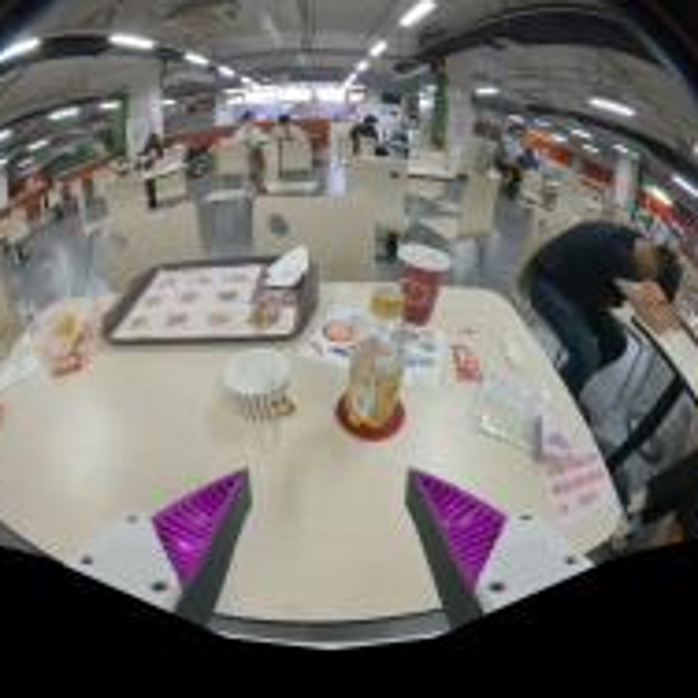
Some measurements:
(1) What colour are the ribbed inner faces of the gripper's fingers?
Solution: They are bright purple.
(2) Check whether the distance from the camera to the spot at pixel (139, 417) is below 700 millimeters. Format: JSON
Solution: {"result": true}
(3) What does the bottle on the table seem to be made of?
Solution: It seems to be made of clear plastic.
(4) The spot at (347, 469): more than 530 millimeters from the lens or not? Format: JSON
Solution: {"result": false}
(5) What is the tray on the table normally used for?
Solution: It is normally used for carrying and serving food and drinks.
